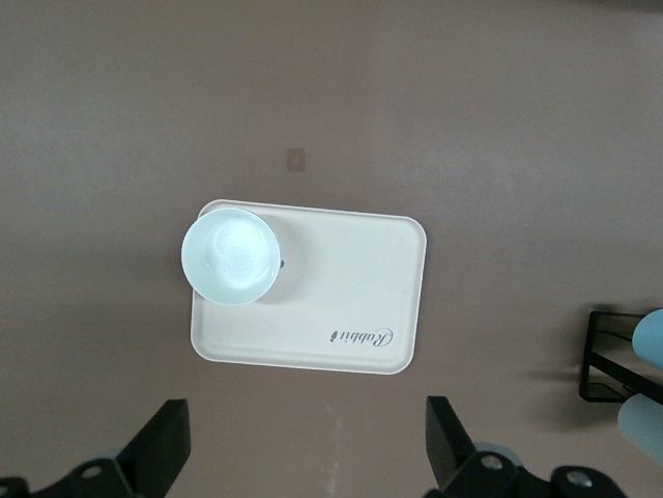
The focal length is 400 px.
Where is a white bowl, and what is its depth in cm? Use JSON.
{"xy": [231, 253], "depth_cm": 52.4}
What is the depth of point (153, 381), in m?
0.561
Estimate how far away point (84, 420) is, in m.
0.564
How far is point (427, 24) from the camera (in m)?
0.522
